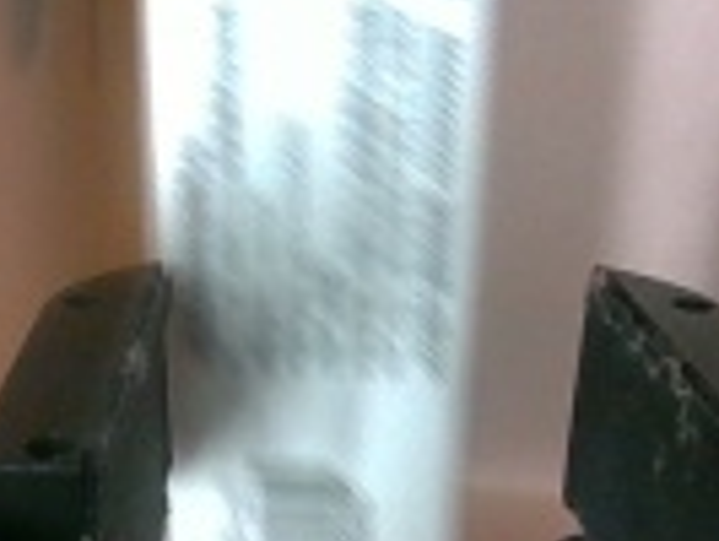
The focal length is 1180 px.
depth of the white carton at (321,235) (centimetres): 10.8
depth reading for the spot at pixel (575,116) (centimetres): 19.2
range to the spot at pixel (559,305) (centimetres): 20.3
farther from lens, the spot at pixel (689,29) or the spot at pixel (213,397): spot at pixel (689,29)
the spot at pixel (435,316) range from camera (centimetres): 11.1
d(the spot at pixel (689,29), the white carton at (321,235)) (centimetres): 10.1
